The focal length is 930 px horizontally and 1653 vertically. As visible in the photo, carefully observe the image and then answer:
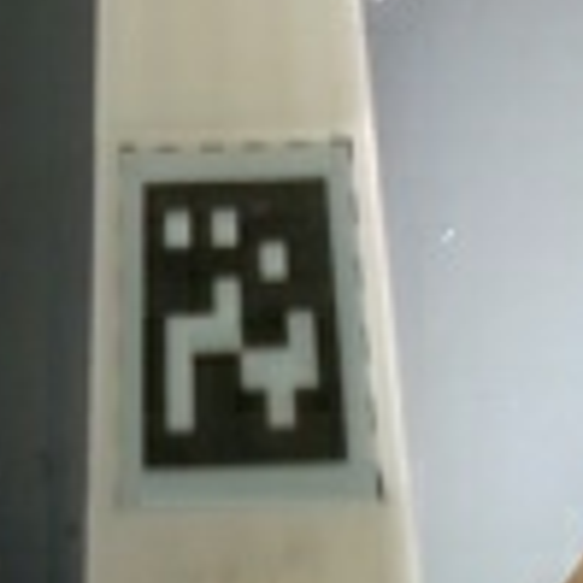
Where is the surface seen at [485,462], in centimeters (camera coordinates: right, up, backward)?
(6.8, -3.4, -33.6)

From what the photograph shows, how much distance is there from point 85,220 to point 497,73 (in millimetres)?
118

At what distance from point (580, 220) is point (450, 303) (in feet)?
0.13

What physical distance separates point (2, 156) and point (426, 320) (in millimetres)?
134

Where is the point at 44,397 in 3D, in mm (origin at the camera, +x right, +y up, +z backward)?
(-82, -20, -303)

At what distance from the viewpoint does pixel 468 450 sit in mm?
332

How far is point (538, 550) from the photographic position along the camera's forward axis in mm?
365

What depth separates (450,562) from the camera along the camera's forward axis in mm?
364

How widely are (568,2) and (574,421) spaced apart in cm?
10.7

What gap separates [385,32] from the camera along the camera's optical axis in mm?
248

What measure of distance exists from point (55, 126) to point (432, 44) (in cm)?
10.2

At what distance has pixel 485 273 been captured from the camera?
293 mm

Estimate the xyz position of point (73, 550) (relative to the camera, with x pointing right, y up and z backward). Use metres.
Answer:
(-0.082, -0.055, -0.343)

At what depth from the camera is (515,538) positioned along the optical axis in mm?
359

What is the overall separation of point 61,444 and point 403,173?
0.13 meters

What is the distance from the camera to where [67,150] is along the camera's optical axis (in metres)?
0.26

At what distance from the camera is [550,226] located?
28.6 centimetres

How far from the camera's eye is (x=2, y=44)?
0.24 m
